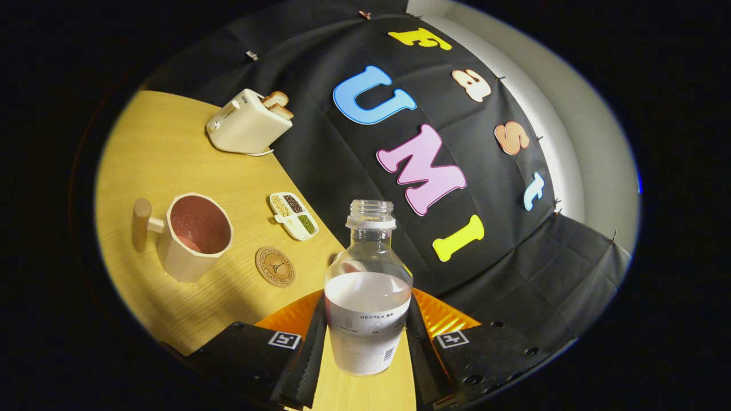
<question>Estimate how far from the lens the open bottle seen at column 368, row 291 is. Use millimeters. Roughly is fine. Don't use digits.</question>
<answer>ninety-eight millimetres</answer>
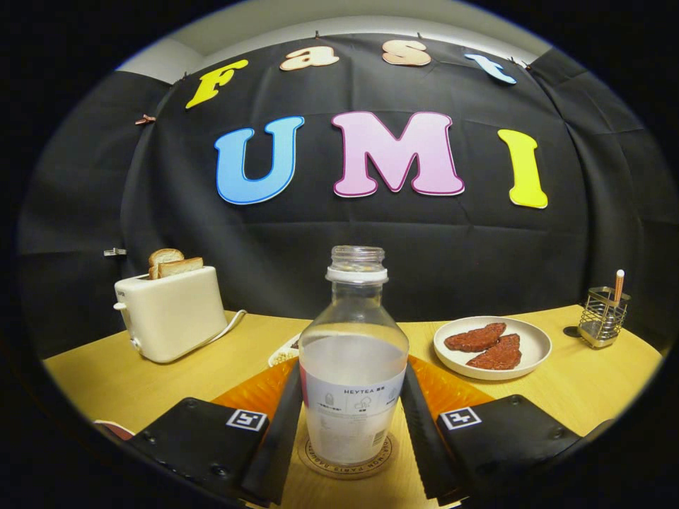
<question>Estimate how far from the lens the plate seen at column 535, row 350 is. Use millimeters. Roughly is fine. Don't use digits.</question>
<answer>two hundred eighteen millimetres</answer>
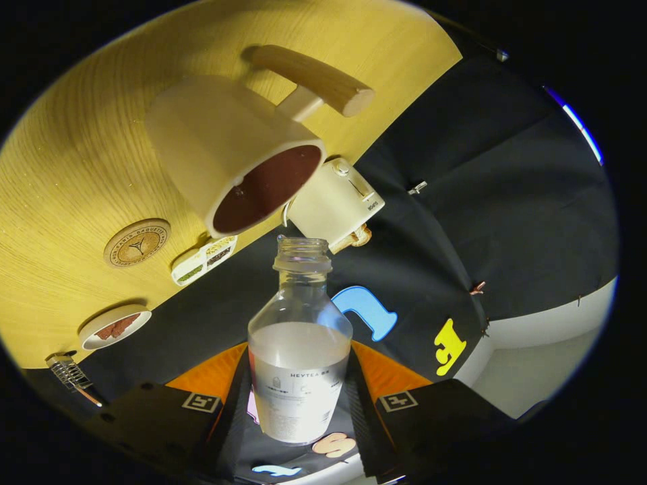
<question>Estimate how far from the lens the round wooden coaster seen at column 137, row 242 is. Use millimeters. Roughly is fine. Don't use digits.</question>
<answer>one hundred seventy-six millimetres</answer>
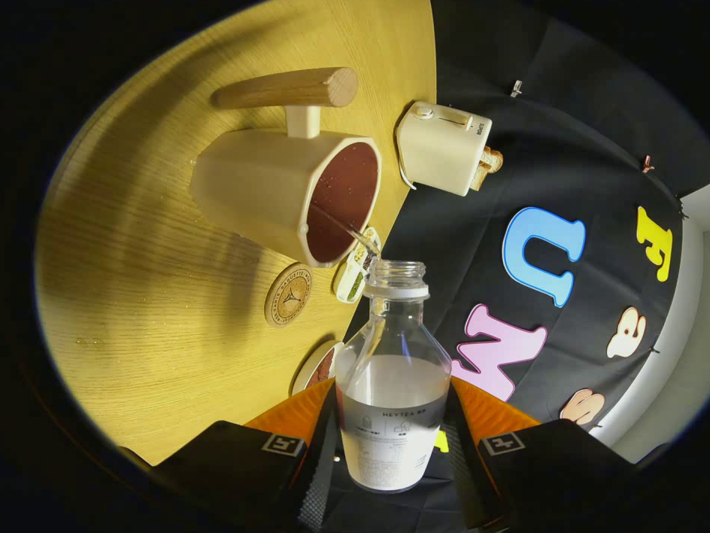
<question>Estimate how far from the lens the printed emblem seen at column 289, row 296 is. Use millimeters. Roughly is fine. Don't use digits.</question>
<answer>two hundred eighty-one millimetres</answer>
